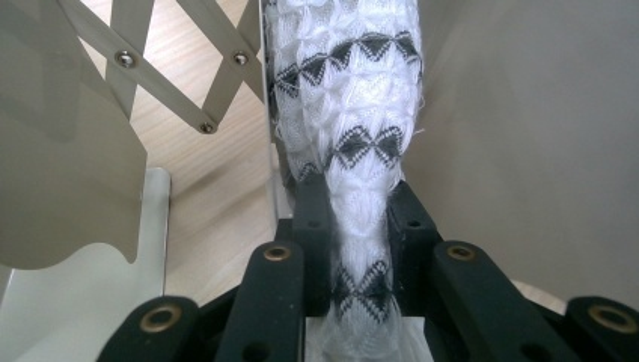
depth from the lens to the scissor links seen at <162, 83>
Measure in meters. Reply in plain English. Judging by eye, the scissor links seen at <162, 83> are 0.164 m from the camera.
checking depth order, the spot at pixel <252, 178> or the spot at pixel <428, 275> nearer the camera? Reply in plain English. Of the two, the spot at pixel <252, 178> and the spot at pixel <428, 275>, the one nearest the camera is the spot at pixel <428, 275>.
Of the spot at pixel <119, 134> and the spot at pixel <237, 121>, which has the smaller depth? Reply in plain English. In the depth comparison of the spot at pixel <119, 134> and the spot at pixel <237, 121>, the closer one is the spot at pixel <119, 134>.
